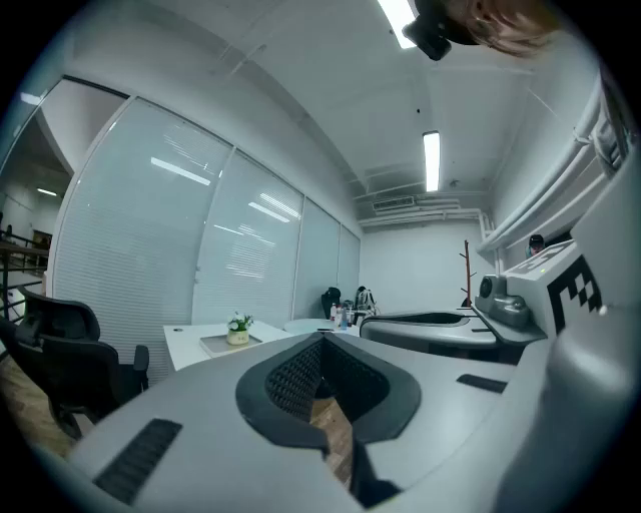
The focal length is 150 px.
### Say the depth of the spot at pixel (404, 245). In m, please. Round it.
Approx. 3.4m.

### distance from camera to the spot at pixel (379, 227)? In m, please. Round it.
Approx. 3.8m.

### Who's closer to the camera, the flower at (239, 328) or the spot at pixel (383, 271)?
The flower at (239, 328).

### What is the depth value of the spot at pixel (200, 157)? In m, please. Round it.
Approx. 1.0m.

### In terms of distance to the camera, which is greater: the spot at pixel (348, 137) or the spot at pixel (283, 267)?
The spot at pixel (348, 137).

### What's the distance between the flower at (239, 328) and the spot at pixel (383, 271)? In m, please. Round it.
Approx. 3.3m.

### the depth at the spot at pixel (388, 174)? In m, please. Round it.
Approx. 2.7m.

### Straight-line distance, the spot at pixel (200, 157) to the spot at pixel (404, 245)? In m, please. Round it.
Approx. 3.9m.

